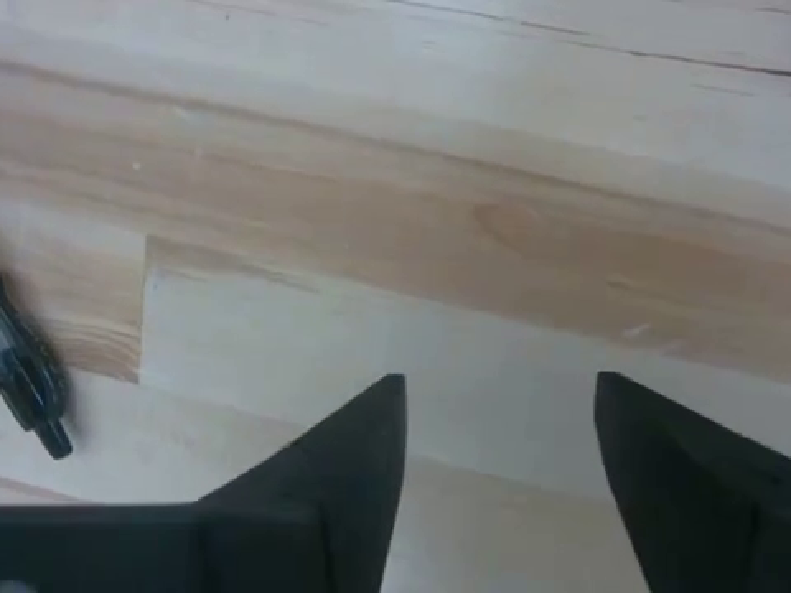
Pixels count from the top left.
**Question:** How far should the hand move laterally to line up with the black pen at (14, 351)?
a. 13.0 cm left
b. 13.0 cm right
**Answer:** a. 13.0 cm left

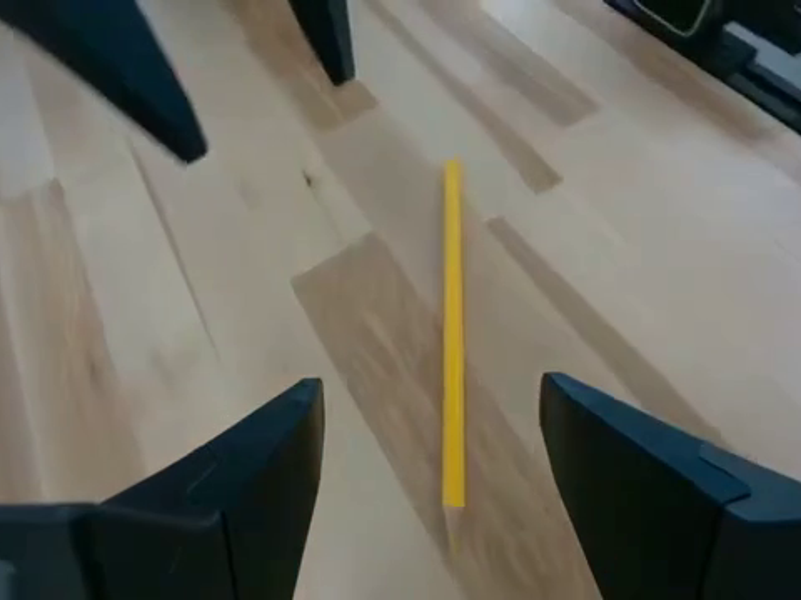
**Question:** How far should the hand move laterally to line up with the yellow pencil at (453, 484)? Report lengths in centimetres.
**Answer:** 1.6 cm right

